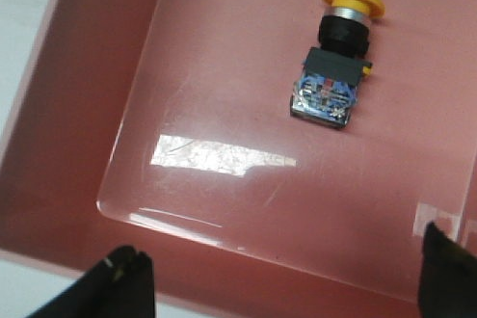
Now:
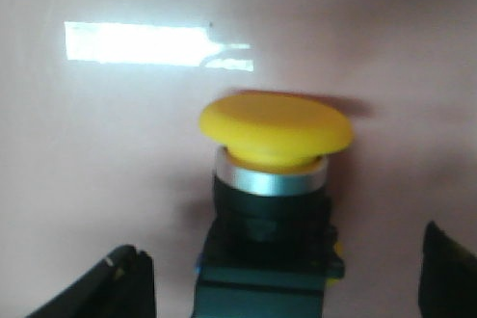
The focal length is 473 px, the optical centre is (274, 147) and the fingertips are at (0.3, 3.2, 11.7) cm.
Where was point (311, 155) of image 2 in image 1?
[369, 6]
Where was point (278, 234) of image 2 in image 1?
[347, 38]
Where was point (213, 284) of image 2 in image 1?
[314, 56]
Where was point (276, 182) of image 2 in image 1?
[352, 13]
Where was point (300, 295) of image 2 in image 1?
[351, 68]
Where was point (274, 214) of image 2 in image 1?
[349, 27]
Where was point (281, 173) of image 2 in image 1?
[355, 10]
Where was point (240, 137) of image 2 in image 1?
out of view
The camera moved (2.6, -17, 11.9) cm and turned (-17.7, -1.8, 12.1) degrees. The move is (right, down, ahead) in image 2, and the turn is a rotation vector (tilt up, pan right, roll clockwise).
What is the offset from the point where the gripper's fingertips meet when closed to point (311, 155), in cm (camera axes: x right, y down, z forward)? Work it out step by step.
Match in image 1: (369, 6)
Lens distortion: small
With the camera's turn undone = (369, 6) rotated by (17.7, 1.8, -12.1) degrees = (347, -199)
Disparity in y = -199 - 155 = -354 px
Pixels from centre = -199 - 147 = -346 px
Depth = (focal length * move down - pixels from centre * move ahead) / disparity = (473 * (-17) - (-346) * 11.9) / (-354) = (-8041 - (-4117.4)) / (-354) = -3923.6 / (-354) = 11.1 cm
Right of the camera = (x - centre x) * depth / focal length = (311 - 274) * 11.1 / 473 = 0.9 cm
Down from the camera = (y - centre y) * depth / focal length = (155 - 147) * 11.1 / 473 = 0.2 cm
Offset = (right, down, depth) - fingertips = (0.9, 0.2, 11.1) - (0.3, 3.2, 11.7) = (0.6, -3.0, -0.6) cm
Would closing now pinch that exact spot? no
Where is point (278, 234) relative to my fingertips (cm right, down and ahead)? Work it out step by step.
Match in image 1: (347, 38)
Lens distortion: small
With the camera's turn undone = (347, 38) rotated by (17.7, 1.8, -12.1) degrees = (328, -151)
Disparity in y = -151 - 234 = -385 px
Pixels from centre = -151 - 147 = -298 px
Depth = (focal length * move down - pixels from centre * move ahead) / disparity = (473 * (-17) - (-298) * 11.9) / (-385) = (-8041 - (-3546.2)) / (-385) = -4494.8 / (-385) = 11.7 cm
Right of the camera = (x - centre x) * depth / focal length = (278 - 274) * 11.7 / 473 = 0.1 cm
Down from the camera = (y - centre y) * depth / focal length = (234 - 147) * 11.7 / 473 = 2.2 cm
Offset = (right, down, depth) - fingertips = (0.1, 2.2, 11.7) - (0.3, 3.2, 11.7) = (-0.2, -1.0, 0.0) cm
Would closing now pinch that exact spot? yes
